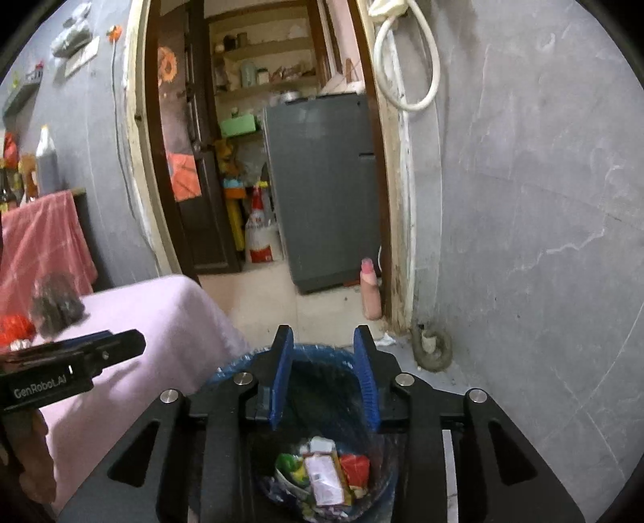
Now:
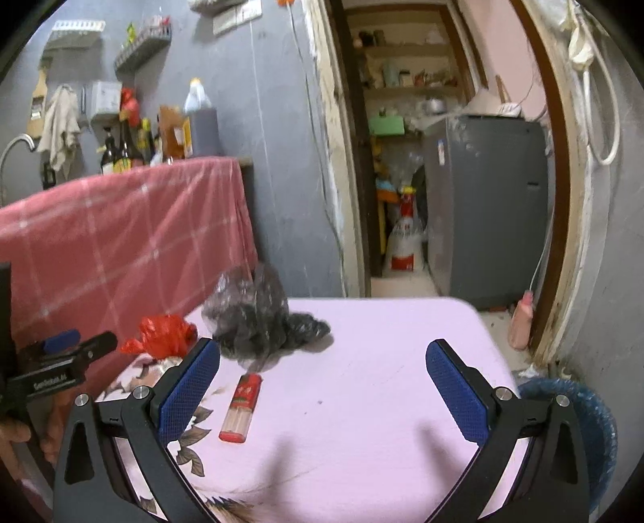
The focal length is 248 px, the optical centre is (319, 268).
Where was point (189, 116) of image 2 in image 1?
[37, 162]
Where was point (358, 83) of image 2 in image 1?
[212, 89]
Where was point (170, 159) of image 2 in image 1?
[30, 199]
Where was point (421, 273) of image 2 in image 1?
[281, 262]
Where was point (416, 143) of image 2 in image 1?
hidden
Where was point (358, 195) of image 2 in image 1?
[163, 201]
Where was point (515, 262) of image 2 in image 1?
[358, 234]
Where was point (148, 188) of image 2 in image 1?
[6, 229]
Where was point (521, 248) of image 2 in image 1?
[362, 219]
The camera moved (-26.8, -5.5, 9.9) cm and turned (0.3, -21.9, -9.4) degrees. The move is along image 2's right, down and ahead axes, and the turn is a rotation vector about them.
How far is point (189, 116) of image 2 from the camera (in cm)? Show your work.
Match in image 1: (37, 162)
Lens distortion: too large to triangulate
Estimated depth ≈ 42.4 cm
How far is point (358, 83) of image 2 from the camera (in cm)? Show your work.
Match in image 1: (212, 89)
Lens distortion: too large to triangulate
Estimated depth ≈ 115.1 cm
